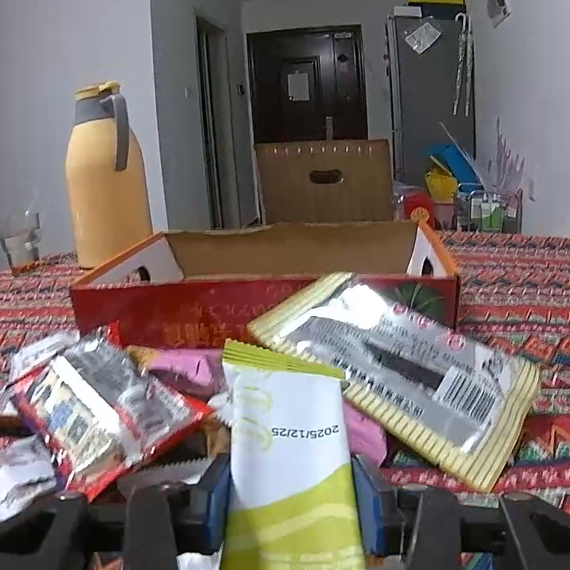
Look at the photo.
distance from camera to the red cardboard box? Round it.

~36 cm

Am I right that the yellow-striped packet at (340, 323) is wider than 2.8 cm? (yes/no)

yes

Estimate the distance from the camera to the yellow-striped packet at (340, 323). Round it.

~29 cm

